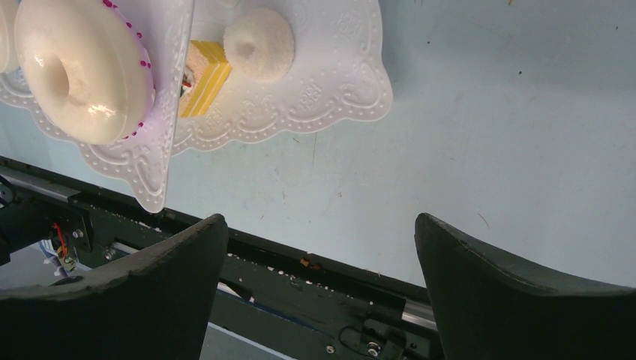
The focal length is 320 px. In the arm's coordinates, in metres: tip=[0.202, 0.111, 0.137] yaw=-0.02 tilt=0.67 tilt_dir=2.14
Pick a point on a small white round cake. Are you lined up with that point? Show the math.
Small white round cake: pixel (258, 45)
Going straight down, the gripper lands at: (386, 151)
Error right in the image ≈ -0.094 m
Error up in the image ≈ 0.083 m
Image right, in the arm's axes = (cos(yaw), sin(yaw)) = (cos(-0.02), sin(-0.02)) = (1.000, -0.020)
Image up, in the arm's axes = (-sin(yaw), cos(yaw)) = (0.020, 1.000)
Move = error right · image right + error up · image up = -0.094 · (1.000, -0.020) + 0.083 · (0.020, 1.000) = (-0.092, 0.085) m
New position = tip + move = (0.202, 0.111) + (-0.092, 0.085) = (0.110, 0.196) m
Length of the move = √((-0.092)² + 0.085²) = 0.125 m
Lined up (within 0.02 m)? 0.125 ≥ 0.02, so no
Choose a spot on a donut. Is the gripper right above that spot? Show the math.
Donut: pixel (82, 71)
Going straight down, the gripper lands at: (386, 151)
Error right in the image ≈ -0.091 m
Error up in the image ≈ 0.066 m
Image right, in the arm's axes = (cos(yaw), sin(yaw)) = (cos(-0.02), sin(-0.02)) = (1.000, -0.020)
Image up, in the arm's axes = (-sin(yaw), cos(yaw)) = (0.020, 1.000)
Move = error right · image right + error up · image up = -0.091 · (1.000, -0.020) + 0.066 · (0.020, 1.000) = (-0.090, 0.068) m
New position = tip + move = (0.202, 0.111) + (-0.090, 0.068) = (0.112, 0.179) m
Length of the move = √((-0.090)² + 0.068²) = 0.113 m
Lined up (within 0.02 m)? 0.113 ≥ 0.02, so no
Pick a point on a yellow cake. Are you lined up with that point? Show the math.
Yellow cake: pixel (202, 79)
Going straight down, the gripper lands at: (386, 151)
Error right in the image ≈ -0.147 m
Error up in the image ≈ 0.058 m
Image right, in the arm's axes = (cos(yaw), sin(yaw)) = (cos(-0.02), sin(-0.02)) = (1.000, -0.020)
Image up, in the arm's axes = (-sin(yaw), cos(yaw)) = (0.020, 1.000)
Move = error right · image right + error up · image up = -0.147 · (1.000, -0.020) + 0.058 · (0.020, 1.000) = (-0.146, 0.061) m
New position = tip + move = (0.202, 0.111) + (-0.146, 0.061) = (0.056, 0.172) m
Length of the move = √((-0.146)² + 0.061²) = 0.158 m
Lined up (within 0.02 m)? 0.158 ≥ 0.02, so no
